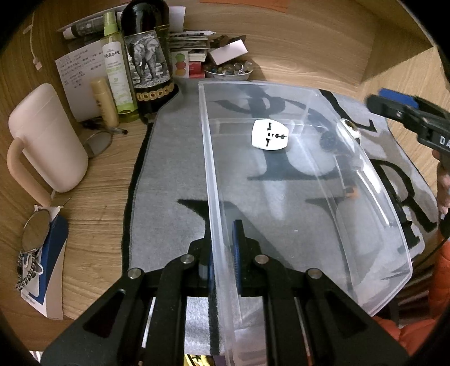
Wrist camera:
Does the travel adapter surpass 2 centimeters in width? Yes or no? Yes
